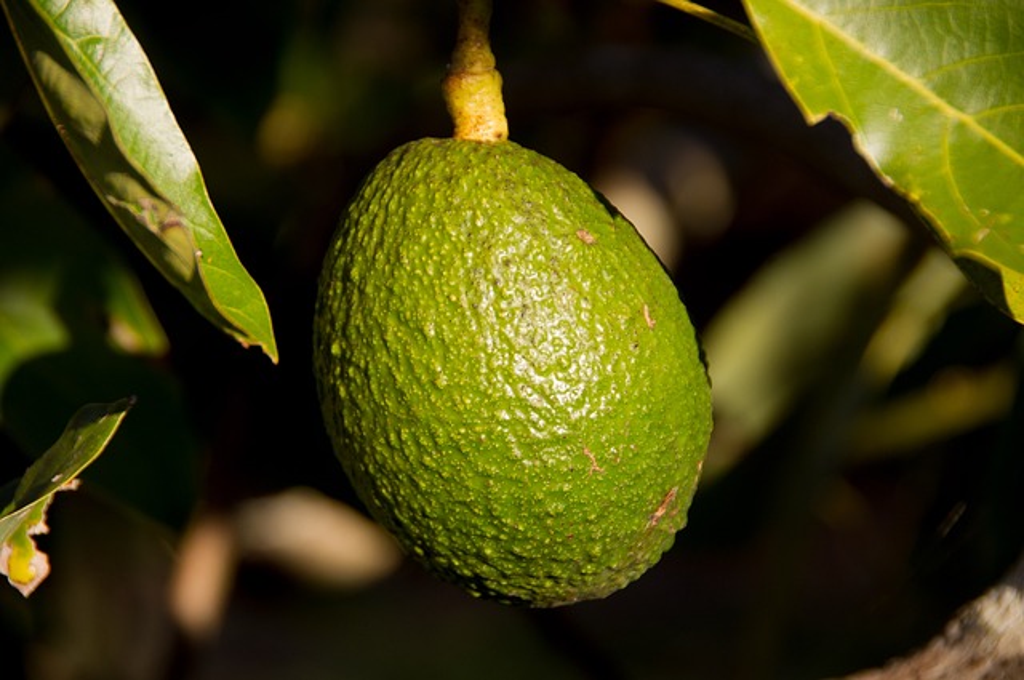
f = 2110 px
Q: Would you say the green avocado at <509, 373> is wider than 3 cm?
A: Yes.
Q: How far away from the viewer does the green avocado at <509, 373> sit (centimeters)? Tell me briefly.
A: Somewhere near 41.6 cm.
